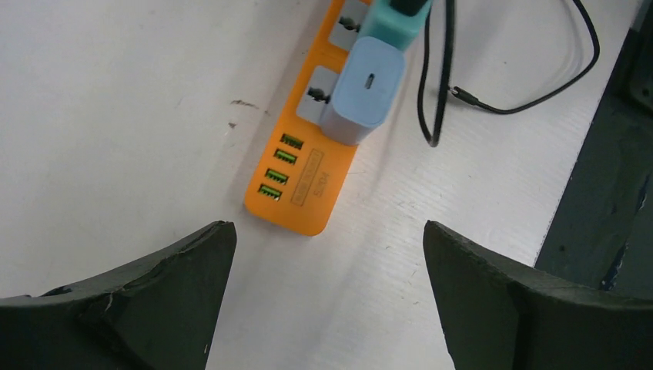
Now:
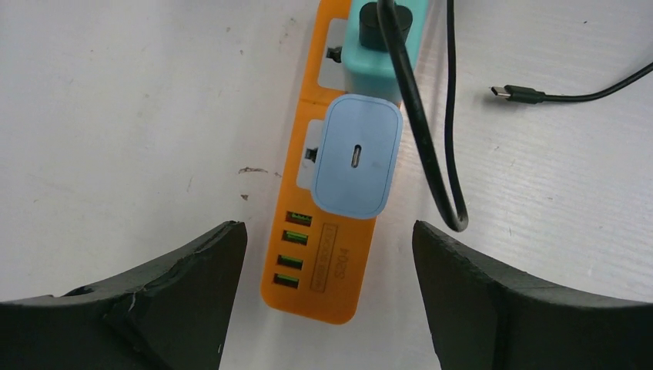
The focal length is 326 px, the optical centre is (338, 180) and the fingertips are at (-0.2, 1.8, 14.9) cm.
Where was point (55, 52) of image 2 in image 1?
out of view
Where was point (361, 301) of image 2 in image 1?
[331, 218]
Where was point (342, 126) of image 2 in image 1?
[363, 58]
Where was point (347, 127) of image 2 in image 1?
[366, 59]
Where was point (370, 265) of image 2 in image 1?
[344, 191]
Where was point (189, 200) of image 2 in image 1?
[176, 118]
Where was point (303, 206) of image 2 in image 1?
[298, 131]
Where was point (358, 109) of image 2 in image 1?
[377, 48]
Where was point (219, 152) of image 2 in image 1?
[216, 81]
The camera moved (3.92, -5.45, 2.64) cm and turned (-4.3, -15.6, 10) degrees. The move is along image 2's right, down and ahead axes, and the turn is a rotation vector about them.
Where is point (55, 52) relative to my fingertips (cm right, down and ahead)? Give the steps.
Same point in image 1: out of view, so can't triangulate
Depth ≈ 20.2 cm
Right of the camera ≈ -18.2 cm
Down from the camera ≈ -8.2 cm
Offset = (right, down, depth) − fingertips = (-18.2, -8.2, 20.2) − (-0.2, 1.8, 14.9) = (-18.0, -10.0, 5.3) cm
Would the fingertips close on that exact spot? no
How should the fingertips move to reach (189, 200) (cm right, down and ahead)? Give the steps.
Same point in image 1: (176, 118)
Lens distortion: small
Without the rotation = (176, 118) rotated by (4.3, 15.6, -10) degrees = (265, 119)
Shift in y = 119 − 200 = -81 px
Pixels from centre = 119 − 180 = -61 px
Depth = (focal length × move down − pixels from centre × move ahead) ÷ shift = (326 × (-5.45) − (-61) × 2.64) ÷ (-81) = (-1776.7 − (-161.04)) ÷ (-81) = -1615.66 ÷ (-81) = 19.9 cm
Right of the camera ≈ -9.3 cm
Down from the camera ≈ 1.3 cm
Offset = (right, down, depth) − fingertips = (-9.3, 1.3, 19.9) − (-0.2, 1.8, 14.9) = (-9.1, -0.5, 5.0) cm
Would the fingertips close on that exact spot? no
